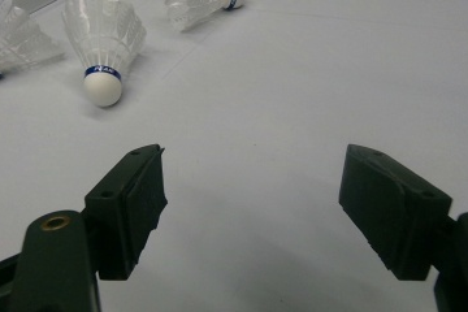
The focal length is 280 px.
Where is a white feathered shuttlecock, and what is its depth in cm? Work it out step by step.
Position in the image: (104, 29)
Endpoints: (78, 56), (145, 34)
Size in the image = √((145 − 78)² + (56 − 34)²) = 71 px
Physical size ≈ 5.7 cm
Distance from the camera = focal length × physical size ÷ size in the image = 280 × 5.7 ÷ 71 = 22.5 cm
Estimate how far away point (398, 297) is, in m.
0.115
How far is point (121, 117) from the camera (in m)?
0.202
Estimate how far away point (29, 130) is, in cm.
20.4
